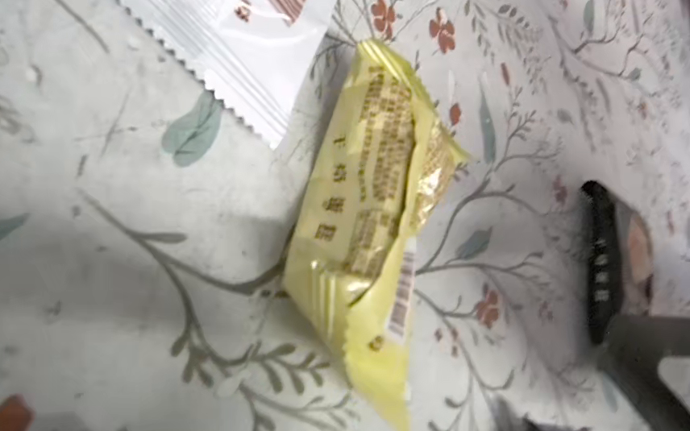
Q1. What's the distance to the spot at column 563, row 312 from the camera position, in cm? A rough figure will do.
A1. 25 centimetres

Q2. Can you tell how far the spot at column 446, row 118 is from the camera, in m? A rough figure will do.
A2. 0.20 metres

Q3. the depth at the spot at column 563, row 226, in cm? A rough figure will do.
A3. 26 centimetres

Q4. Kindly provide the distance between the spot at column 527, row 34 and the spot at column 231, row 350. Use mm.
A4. 209 millimetres

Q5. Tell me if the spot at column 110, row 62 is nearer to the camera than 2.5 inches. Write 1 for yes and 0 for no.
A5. 0

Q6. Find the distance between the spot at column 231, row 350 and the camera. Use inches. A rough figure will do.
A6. 5 inches

